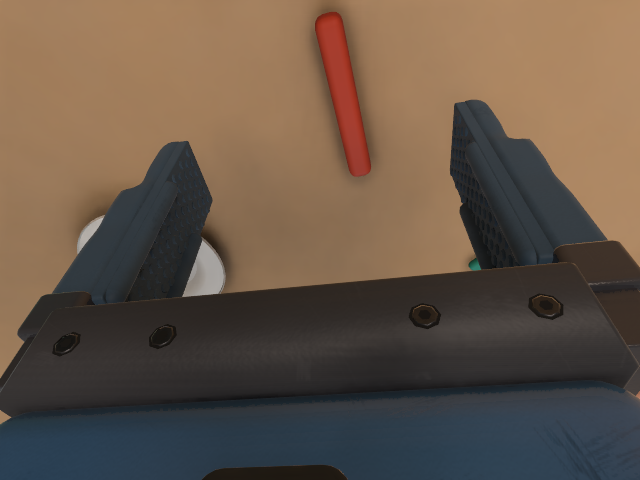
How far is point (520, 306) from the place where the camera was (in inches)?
2.37

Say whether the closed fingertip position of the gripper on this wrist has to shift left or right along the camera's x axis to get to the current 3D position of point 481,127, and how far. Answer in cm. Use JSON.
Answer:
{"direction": "right", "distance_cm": 4.8}

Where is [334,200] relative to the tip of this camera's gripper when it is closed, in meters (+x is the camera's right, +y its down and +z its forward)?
(0.008, 0.008, 0.089)

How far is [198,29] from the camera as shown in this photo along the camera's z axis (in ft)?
0.58

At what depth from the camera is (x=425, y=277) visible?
6.7 cm

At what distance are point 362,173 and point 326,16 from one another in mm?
77

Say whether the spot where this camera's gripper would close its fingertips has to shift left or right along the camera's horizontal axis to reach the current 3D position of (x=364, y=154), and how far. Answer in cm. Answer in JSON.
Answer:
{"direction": "right", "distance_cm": 2.2}

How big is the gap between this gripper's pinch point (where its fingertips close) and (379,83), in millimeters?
66

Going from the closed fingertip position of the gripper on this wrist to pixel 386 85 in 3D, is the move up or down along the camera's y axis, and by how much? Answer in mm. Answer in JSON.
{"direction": "up", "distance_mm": 43}

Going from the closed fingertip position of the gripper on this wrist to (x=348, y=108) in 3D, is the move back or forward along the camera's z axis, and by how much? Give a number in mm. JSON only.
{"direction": "forward", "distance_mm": 38}

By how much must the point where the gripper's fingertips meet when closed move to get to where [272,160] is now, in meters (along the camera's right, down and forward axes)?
(-0.027, -0.013, 0.071)

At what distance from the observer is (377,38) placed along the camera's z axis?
0.584 feet

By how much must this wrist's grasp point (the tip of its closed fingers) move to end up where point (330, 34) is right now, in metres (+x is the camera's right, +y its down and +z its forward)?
(0.004, -0.054, 0.016)

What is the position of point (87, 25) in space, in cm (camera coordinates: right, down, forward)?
(-10.4, -9.6, 17.8)

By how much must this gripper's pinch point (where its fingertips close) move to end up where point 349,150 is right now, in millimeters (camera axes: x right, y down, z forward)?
(14, -14, 53)

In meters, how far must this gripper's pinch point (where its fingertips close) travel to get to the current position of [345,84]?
0.05

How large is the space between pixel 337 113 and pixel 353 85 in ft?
0.05

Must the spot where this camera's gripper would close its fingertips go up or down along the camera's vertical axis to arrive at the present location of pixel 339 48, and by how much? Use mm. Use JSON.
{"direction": "up", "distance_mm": 50}

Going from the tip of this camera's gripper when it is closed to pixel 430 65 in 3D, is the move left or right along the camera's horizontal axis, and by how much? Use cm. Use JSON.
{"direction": "right", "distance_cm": 5.1}
